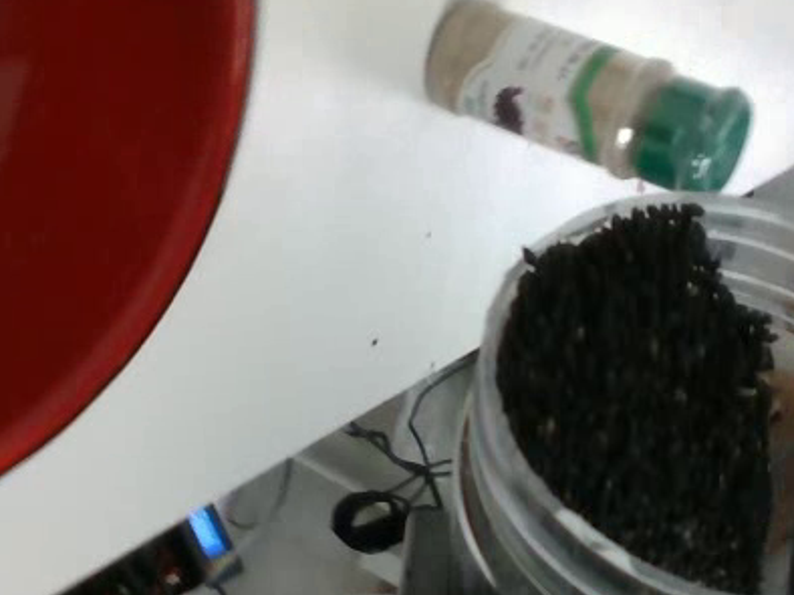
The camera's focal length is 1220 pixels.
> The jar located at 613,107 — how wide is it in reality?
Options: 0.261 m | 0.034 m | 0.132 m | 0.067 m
0.034 m
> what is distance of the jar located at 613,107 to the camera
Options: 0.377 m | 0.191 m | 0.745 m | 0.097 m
0.377 m
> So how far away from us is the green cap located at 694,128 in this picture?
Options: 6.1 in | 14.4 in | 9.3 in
14.4 in
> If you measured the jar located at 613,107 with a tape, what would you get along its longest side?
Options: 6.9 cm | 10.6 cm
10.6 cm
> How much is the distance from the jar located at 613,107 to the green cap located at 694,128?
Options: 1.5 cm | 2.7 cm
2.7 cm
